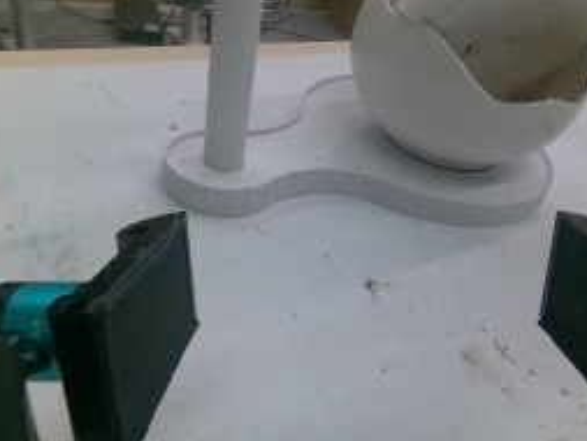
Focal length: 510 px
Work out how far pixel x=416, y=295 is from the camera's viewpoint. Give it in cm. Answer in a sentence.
As far as I can tell, pixel x=416, y=295 is 22.2 cm from the camera.
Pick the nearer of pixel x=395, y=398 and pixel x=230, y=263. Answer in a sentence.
Comparing how far pixel x=395, y=398 and pixel x=230, y=263 are from the camera, the nearer is pixel x=395, y=398.
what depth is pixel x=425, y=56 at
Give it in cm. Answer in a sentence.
Pixel x=425, y=56 sits 24.0 cm from the camera.
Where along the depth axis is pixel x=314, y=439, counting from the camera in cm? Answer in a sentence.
Relative to the camera, pixel x=314, y=439 sits at a depth of 16.0 cm.
